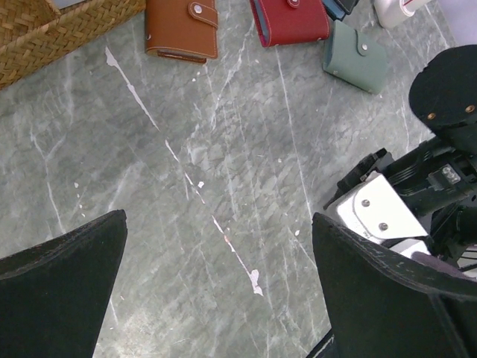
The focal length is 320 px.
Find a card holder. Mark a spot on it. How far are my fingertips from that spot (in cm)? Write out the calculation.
Where the fingertips would meet: pixel (217, 218), depth ≈ 14.9 cm
Card holder: pixel (182, 20), depth ≈ 35.5 cm
Forward = object depth - fingertip depth = 35.5 - 14.9 = 20.6 cm
Right of the fingertips ≈ -4.8 cm
Down from the fingertips ≈ -19.5 cm
Straight-line distance = sqrt(forward^2 + right^2 + down^2) = sqrt(20.6^2 + (-4.8)^2 + (-19.5)^2) = 28.8 cm
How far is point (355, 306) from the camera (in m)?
0.097
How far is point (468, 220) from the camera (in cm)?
51.5
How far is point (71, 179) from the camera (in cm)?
31.1
